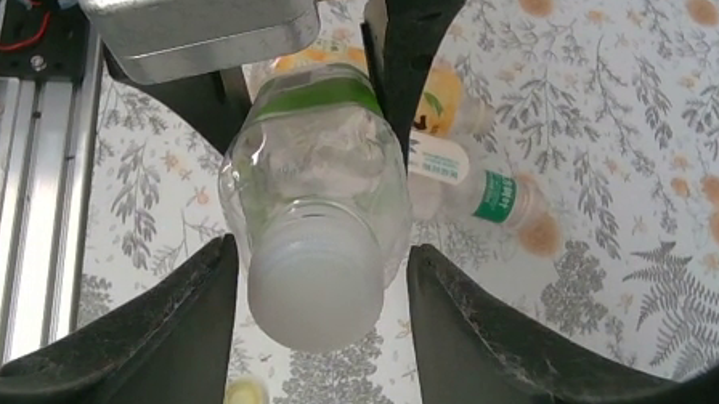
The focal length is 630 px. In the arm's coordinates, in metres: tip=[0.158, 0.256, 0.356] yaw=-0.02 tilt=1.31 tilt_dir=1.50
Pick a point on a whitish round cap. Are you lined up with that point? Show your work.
Whitish round cap: at (316, 286)
Spot straight below the gripper: (321, 256)
Offset right in the image: about -0.001 m
Offset up in the image: about -0.007 m
Image right, in the arm's axes = (cos(yaw), sin(yaw)) = (cos(-0.02), sin(-0.02)) = (1.000, -0.020)
Image up, in the arm's axes = (-sin(yaw), cos(yaw)) = (0.020, 1.000)
Move = offset right * image right + offset up * image up = -0.001 * (1.000, -0.020) + (-0.007) * (0.020, 1.000) = (-0.001, -0.007) m
Target = tip + move = (0.158, 0.256) + (-0.001, -0.007) = (0.157, 0.249) m
Distance to move = sqrt((-0.001)^2 + (-0.007)^2) = 0.007 m
Lined up (within 0.02 m)? 0.007 < 0.02, so yes
